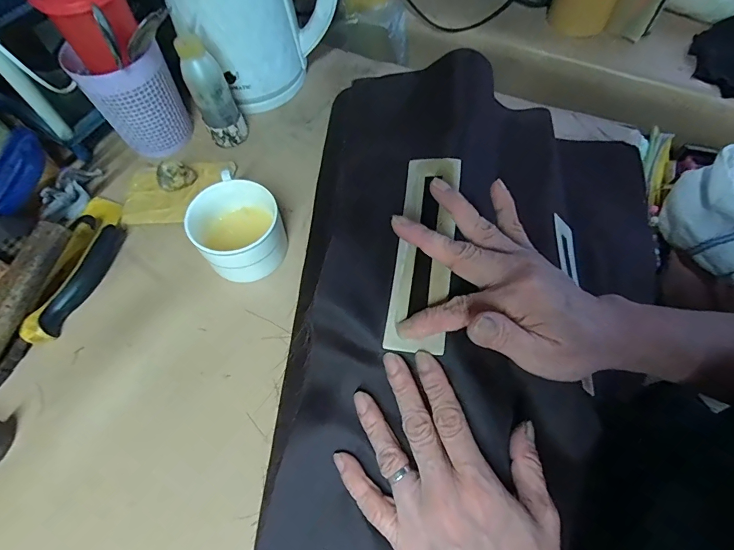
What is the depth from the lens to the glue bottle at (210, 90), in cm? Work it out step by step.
Edges: (184, 33), (238, 145)
Actual span across the line of sight ~ 14.3 cm
Apparent span = sqrt((238 - 184)**2 + (145 - 33)**2) = 124 px
Focal length ~ 400 px
Distance = focal length * actual span / apparent span = 400 * 14.3 / 124 = 46.1 cm
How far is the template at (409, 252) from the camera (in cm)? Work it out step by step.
Edges: (431, 158), (412, 353)
Actual span across the line of sight ~ 14.7 cm
Apparent span = sqrt((431 - 412)**2 + (353 - 158)**2) = 196 px
Distance = focal length * actual span / apparent span = 400 * 14.7 / 196 = 30.0 cm
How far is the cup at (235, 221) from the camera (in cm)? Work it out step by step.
Edges: (205, 188), (277, 268)
Actual span across the line of sight ~ 10.9 cm
Apparent span = sqrt((277 - 205)**2 + (268 - 188)**2) = 108 px
Distance = focal length * actual span / apparent span = 400 * 10.9 / 108 = 40.4 cm
